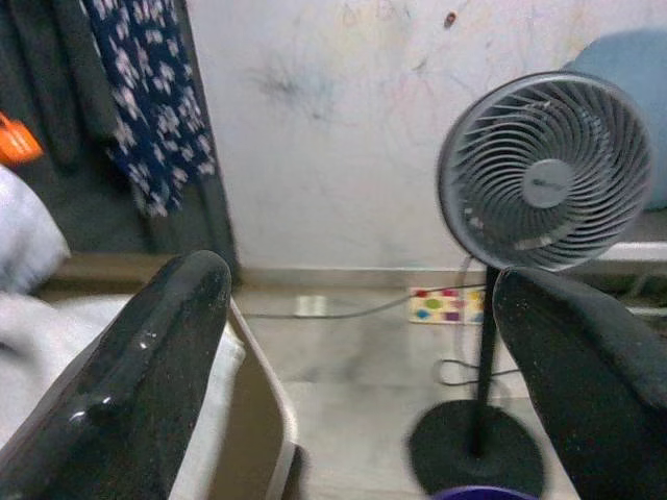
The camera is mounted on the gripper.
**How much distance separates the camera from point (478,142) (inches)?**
Depth: 20.8 in.

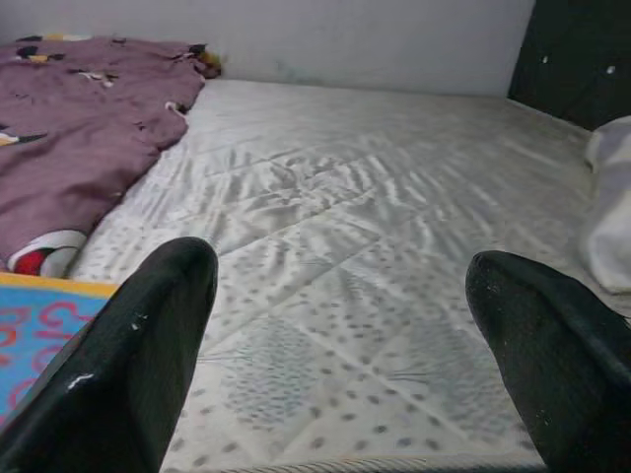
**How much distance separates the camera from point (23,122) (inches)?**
Depth: 27.1 in.

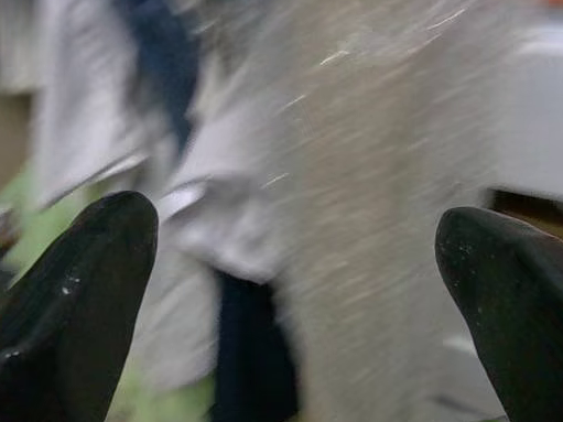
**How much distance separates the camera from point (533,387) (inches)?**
Depth: 2.8 in.

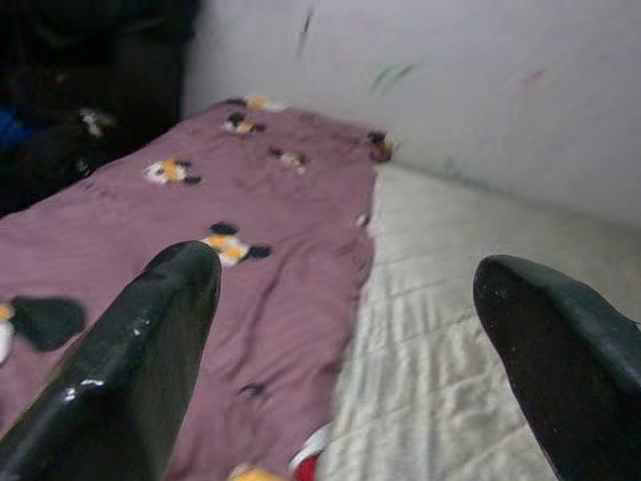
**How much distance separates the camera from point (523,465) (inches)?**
Depth: 19.9 in.

